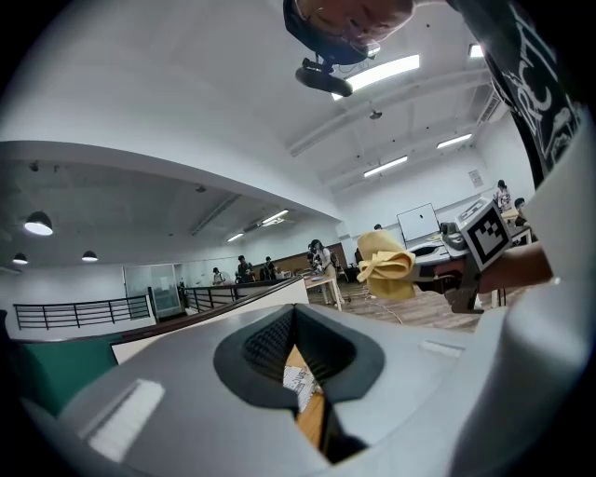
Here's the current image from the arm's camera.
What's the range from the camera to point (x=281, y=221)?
4.8 m

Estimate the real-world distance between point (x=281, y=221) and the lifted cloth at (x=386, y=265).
4.7 m

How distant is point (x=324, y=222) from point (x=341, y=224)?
0.6 m

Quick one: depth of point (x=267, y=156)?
1.9 m

